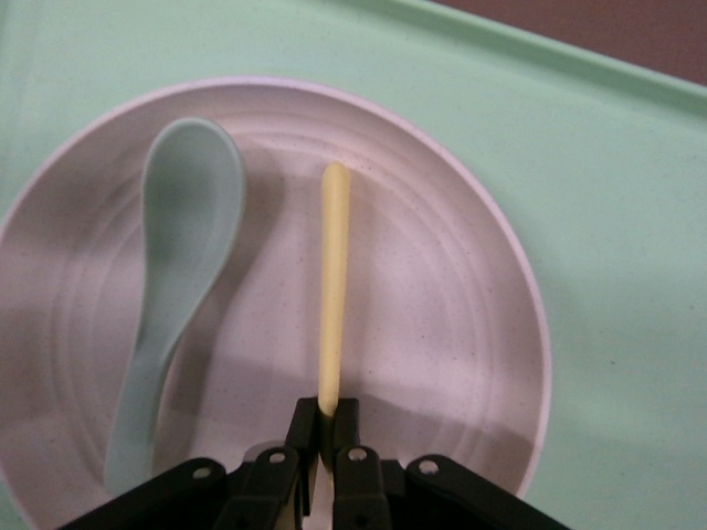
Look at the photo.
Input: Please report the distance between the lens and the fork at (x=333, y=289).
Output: Maybe 0.150 m.
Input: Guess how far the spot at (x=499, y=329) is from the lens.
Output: About 0.156 m from the camera.
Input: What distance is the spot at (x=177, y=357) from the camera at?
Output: Somewhere near 0.167 m.
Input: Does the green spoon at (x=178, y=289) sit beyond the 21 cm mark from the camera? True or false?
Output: false
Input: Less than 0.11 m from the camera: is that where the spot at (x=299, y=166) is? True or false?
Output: false
